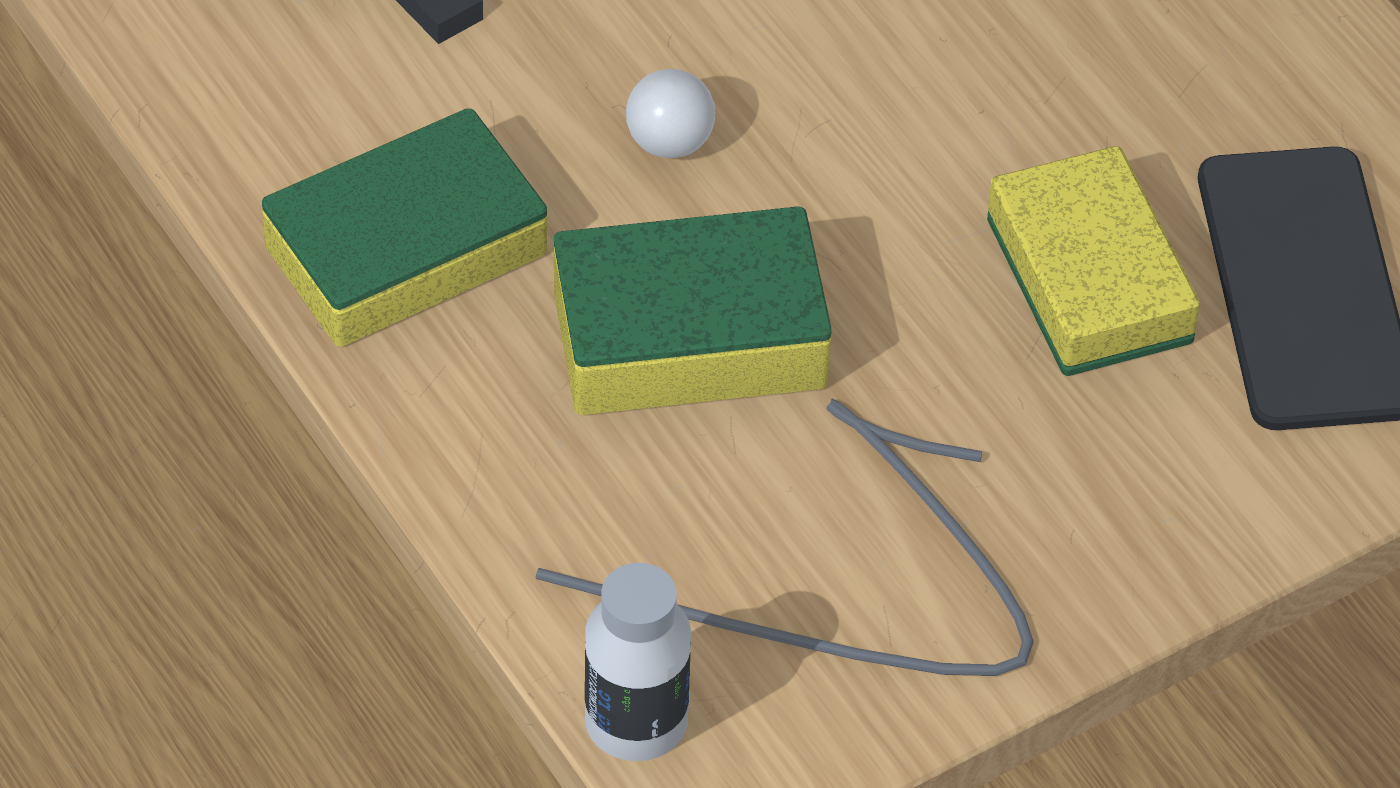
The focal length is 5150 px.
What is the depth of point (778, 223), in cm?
223.2
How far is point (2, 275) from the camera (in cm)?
329.8
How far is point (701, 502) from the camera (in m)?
2.190
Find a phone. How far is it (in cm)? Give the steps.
Location: (1304, 286)
Opposite edges: (1226, 306), (1386, 269)
Size in the image = √((1386 − 1226)² + (306 − 269)²) = 164 px
Real size ≈ 7.5 cm
Distance = focal length × real size ÷ size in the image = 5150 × 7.5 ÷ 164 = 235.5 cm
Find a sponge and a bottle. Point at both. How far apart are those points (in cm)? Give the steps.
Sponge: pixel (404, 226), depth ≈ 223.7 cm
Bottle: pixel (637, 665), depth ≈ 205.8 cm
Gap in the image plane ≈ 20.9 cm
Depth gap = 223.7 − 205.8 = 17.9 cm
Total distance = √(gap in the image plane² + depth gap²) = √(20.9² + 17.9²) = 27.5 cm
